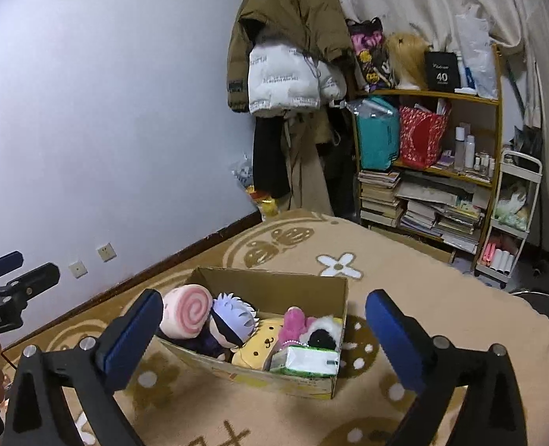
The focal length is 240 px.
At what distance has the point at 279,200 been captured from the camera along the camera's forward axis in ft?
4.38

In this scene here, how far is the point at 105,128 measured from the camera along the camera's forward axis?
89.1cm

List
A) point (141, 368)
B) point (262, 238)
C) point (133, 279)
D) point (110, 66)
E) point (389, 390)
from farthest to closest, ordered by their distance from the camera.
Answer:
point (133, 279), point (110, 66), point (262, 238), point (141, 368), point (389, 390)

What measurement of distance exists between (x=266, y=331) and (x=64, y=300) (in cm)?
137.7

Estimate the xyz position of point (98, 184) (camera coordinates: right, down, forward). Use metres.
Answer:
(-0.862, -0.192, 0.959)

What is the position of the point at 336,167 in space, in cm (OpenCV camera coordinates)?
(32.6, -28.8, 121.8)

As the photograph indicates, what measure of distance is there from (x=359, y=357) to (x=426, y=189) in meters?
0.93

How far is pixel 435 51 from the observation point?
601 millimetres

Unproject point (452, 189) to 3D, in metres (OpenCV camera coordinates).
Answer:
(0.798, -0.145, 0.865)

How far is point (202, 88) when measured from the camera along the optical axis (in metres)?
1.11

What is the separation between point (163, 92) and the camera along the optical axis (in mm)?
1001

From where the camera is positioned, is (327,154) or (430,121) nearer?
(430,121)

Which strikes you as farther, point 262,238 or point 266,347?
point 262,238

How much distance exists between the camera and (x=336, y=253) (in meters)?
0.53

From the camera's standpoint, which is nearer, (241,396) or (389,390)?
(389,390)

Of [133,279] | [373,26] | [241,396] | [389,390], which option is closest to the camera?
[389,390]

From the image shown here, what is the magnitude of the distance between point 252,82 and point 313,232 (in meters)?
0.66

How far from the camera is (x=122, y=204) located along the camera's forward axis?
106.5 cm

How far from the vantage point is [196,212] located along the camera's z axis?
52.37 inches

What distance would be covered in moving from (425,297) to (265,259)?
359 millimetres

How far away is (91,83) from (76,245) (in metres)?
0.83

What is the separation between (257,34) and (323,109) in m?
0.49

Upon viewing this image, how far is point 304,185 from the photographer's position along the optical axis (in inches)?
50.32
